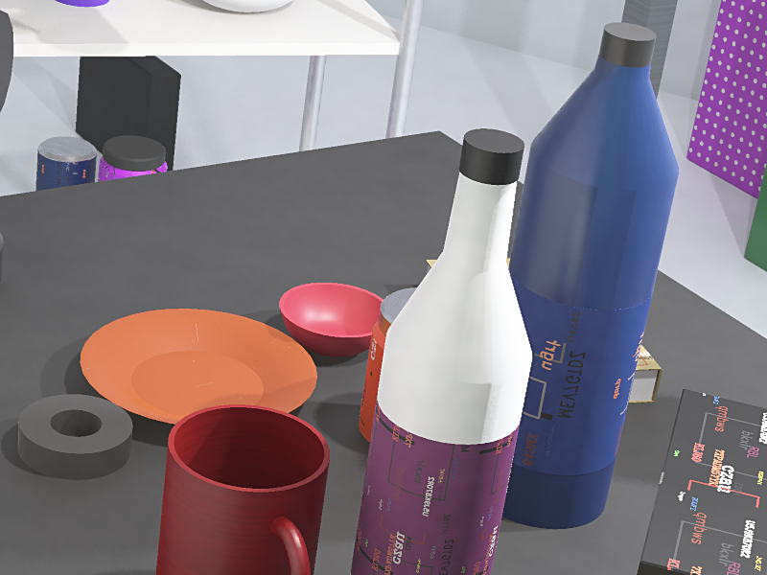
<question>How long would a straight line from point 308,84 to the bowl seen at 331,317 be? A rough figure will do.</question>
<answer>3 ft or so.</answer>
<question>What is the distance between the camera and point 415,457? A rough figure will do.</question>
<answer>About 3 ft.</answer>
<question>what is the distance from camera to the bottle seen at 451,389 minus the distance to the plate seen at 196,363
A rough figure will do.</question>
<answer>About -1 ft.</answer>
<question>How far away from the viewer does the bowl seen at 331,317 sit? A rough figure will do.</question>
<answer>It's about 4 ft away.</answer>
